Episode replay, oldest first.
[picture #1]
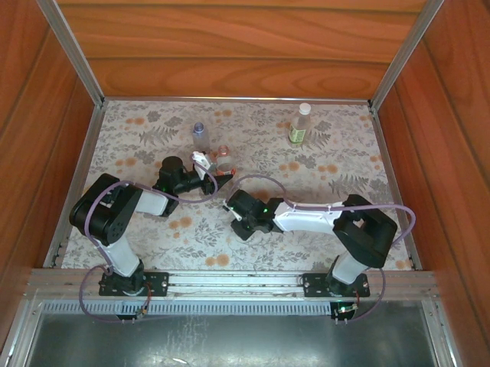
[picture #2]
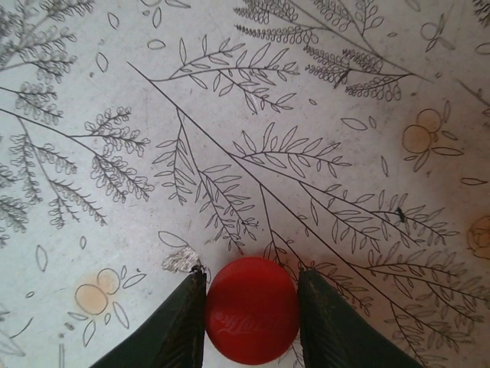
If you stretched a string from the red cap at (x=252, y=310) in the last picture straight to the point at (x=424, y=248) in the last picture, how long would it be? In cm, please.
It comes to 6.5 cm.
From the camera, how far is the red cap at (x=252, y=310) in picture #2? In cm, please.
About 8.4 cm from the camera.
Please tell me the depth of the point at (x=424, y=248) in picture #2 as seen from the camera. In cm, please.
Looks like 10.4 cm.
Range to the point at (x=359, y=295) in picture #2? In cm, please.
It's 10.5 cm away.
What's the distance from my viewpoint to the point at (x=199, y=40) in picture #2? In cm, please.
I'd estimate 10.5 cm.
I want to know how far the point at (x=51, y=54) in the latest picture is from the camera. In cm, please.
Roughly 10.8 cm.
